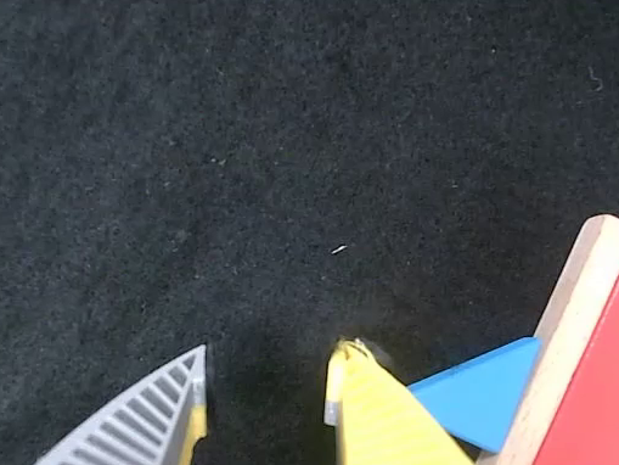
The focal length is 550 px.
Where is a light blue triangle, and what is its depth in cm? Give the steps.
Location: (476, 391)
Endpoints: (472, 360), (505, 438)
Span in the image = sqrt((505 - 472)^2 + (438 - 360)^2) = 85 px
Actual span ≈ 2.3 cm
Distance = focal length * actual span / span in the image = 550 * 2.3 / 85 = 14.9 cm
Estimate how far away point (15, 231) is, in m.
0.14
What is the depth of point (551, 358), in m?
0.15
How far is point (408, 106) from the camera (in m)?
0.16
